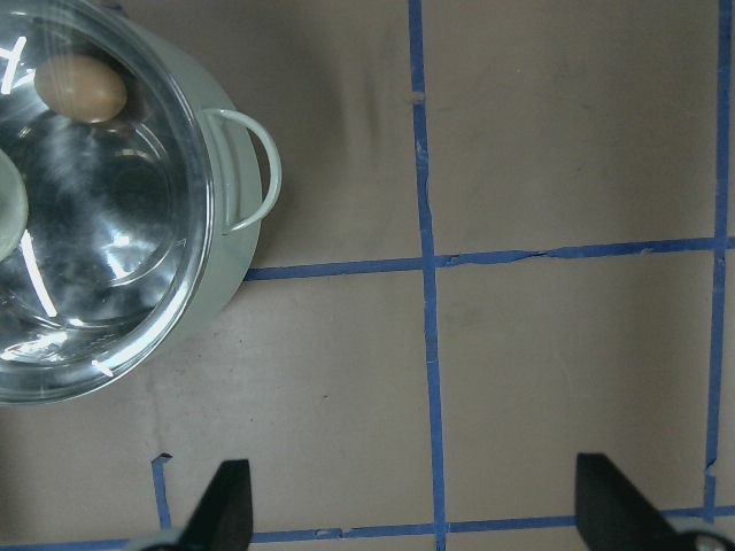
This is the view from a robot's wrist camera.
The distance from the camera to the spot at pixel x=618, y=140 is 0.417 metres.
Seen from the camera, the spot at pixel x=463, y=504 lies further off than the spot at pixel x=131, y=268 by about 0.072 metres.
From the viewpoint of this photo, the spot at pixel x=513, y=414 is 0.453 metres away.
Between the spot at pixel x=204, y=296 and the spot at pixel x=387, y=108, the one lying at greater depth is the spot at pixel x=387, y=108.
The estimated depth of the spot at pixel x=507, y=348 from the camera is 0.444 metres.
